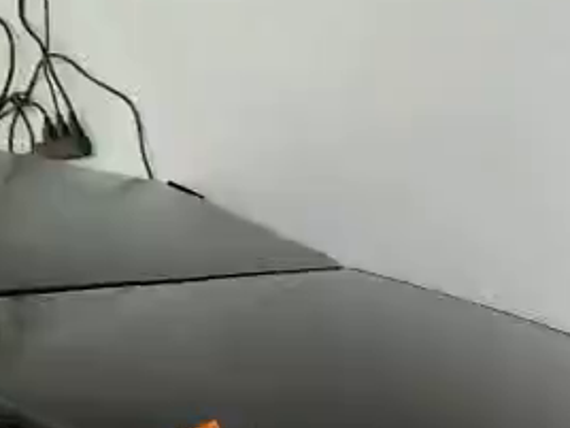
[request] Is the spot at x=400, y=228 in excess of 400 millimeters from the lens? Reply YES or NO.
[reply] YES
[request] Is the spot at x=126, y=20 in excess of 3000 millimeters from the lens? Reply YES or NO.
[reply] NO
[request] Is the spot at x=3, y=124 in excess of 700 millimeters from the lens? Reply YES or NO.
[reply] YES
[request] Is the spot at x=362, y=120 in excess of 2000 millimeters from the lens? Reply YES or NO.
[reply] NO
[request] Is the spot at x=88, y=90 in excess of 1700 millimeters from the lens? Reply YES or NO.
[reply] NO
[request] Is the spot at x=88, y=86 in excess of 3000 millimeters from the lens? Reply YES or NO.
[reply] NO
